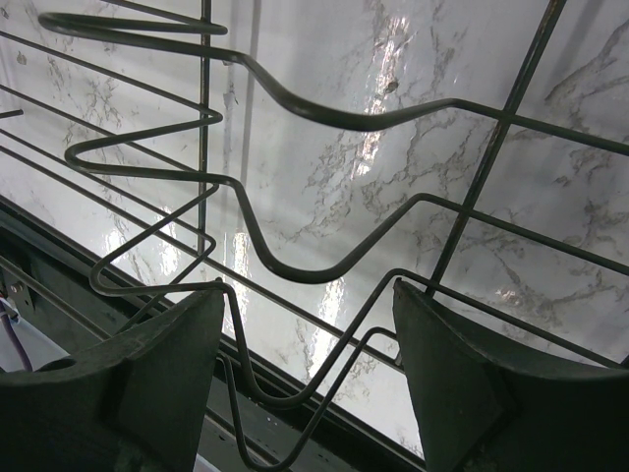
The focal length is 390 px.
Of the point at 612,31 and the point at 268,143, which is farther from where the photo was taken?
the point at 268,143

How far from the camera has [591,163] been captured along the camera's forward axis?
11.7 cm

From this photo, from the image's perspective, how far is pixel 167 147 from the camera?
0.208 meters

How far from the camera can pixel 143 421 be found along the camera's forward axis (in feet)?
0.259

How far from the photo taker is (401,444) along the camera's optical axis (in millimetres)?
212

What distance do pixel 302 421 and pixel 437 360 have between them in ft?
0.604

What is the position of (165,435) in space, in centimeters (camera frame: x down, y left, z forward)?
(4.7, 3.5, 9.0)

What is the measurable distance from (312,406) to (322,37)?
20.5 centimetres

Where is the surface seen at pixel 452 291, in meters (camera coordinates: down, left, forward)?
(0.022, -0.057, 0.156)

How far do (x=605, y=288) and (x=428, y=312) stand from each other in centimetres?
7.0

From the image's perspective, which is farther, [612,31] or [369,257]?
[369,257]

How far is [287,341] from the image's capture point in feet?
0.739

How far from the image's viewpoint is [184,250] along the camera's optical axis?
9.19 inches

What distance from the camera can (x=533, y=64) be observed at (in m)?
0.114

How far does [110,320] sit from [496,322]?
1.005 ft

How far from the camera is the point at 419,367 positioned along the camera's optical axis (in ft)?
0.378

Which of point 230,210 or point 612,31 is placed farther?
point 230,210
